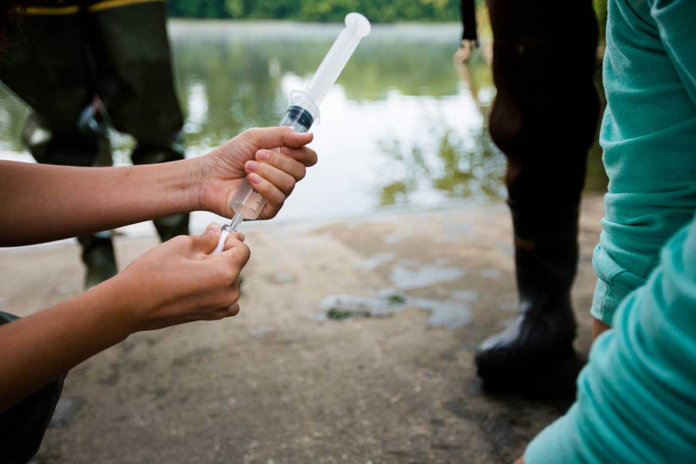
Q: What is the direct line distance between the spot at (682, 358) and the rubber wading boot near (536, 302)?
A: The distance separating the spot at (682, 358) and the rubber wading boot near (536, 302) is roughly 0.83 metres.
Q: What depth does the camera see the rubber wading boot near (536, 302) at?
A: Relative to the camera, the rubber wading boot near (536, 302) sits at a depth of 1.57 metres.
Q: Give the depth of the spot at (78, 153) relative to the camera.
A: Along the camera's viewing axis, the spot at (78, 153) is 1.98 metres out.
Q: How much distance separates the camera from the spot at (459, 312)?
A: Measured from the camera, the spot at (459, 312) is 1.85 metres away.
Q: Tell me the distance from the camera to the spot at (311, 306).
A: The estimated depth of the spot at (311, 306) from the camera is 1.88 metres.
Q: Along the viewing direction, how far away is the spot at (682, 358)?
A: Along the camera's viewing axis, the spot at (682, 358) is 0.74 metres out.
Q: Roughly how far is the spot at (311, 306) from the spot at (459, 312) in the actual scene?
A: The Euclidean distance from the spot at (311, 306) to the spot at (459, 312) measures 0.35 metres.
